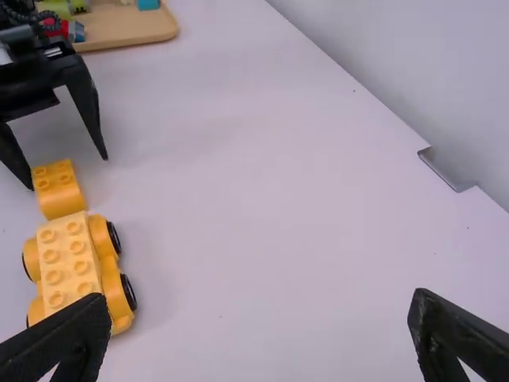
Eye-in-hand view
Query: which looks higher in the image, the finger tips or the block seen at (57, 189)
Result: The block seen at (57, 189).
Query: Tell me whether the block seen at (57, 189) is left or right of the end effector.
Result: Left.
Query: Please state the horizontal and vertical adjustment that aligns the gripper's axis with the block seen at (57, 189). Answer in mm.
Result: Left: 166 millimetres, down: 35 millimetres.
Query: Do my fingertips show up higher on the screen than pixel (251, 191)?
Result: No.
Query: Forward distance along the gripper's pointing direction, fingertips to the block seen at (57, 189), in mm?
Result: 162 millimetres.
